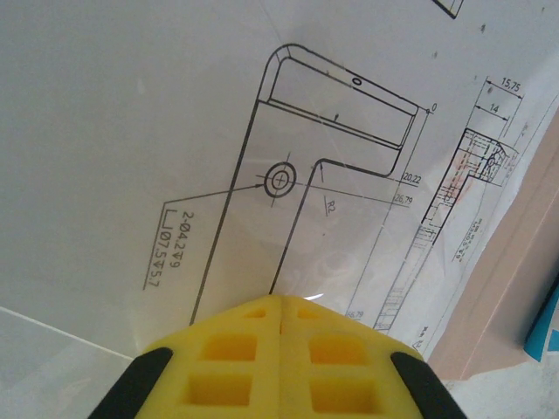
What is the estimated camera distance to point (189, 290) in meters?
0.073

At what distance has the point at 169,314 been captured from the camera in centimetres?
7.3

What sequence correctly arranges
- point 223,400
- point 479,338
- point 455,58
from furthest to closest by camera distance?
point 479,338, point 455,58, point 223,400

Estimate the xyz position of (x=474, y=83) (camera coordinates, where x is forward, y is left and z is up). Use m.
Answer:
(0.094, -0.054, 0.035)

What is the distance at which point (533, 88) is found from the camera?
108mm

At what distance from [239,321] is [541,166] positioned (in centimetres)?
13.0

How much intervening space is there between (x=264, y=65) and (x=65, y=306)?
5.7 cm

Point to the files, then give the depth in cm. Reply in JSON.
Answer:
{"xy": [175, 131], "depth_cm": 5.9}

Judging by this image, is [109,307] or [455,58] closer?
[109,307]

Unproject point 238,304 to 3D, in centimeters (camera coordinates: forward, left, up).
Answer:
(8.2, 0.9, -2.3)

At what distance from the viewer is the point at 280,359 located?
0.063 meters

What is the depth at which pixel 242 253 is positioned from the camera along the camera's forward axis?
76 millimetres

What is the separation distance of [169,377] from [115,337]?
2.0 cm

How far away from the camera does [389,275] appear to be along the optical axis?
0.107 meters

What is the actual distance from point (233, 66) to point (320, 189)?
3.3 centimetres

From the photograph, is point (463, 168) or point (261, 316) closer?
point (261, 316)

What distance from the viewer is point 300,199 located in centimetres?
7.7

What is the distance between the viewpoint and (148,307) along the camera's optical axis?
0.230ft
